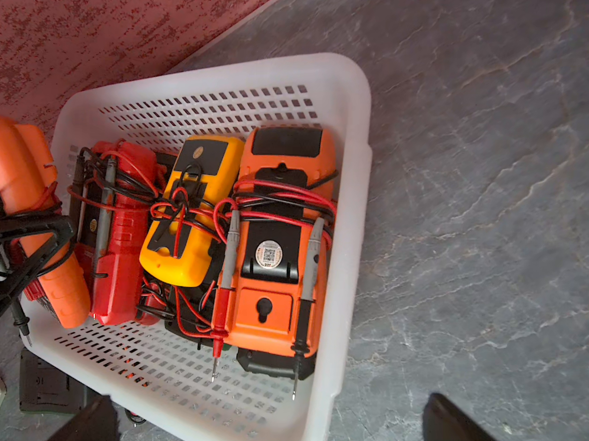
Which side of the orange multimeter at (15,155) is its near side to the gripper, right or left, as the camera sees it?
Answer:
Right.
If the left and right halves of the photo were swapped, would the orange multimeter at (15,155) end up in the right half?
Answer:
Yes.
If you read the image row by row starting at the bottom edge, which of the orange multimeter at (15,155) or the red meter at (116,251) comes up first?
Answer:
The red meter.
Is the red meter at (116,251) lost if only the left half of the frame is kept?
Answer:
No.
